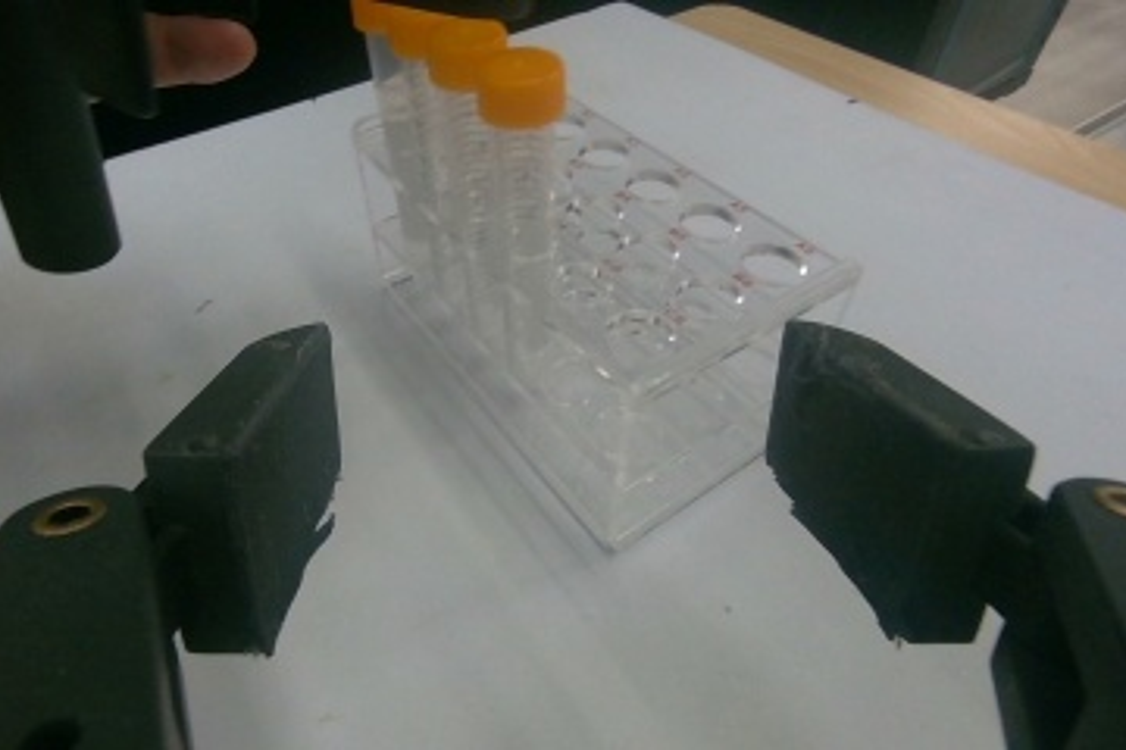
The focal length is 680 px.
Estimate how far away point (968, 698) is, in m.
0.17
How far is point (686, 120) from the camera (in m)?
0.38
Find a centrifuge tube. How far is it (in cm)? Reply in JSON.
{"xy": [523, 73], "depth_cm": 15.2}
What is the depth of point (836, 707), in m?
0.17
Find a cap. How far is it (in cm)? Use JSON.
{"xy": [401, 35], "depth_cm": 18.1}
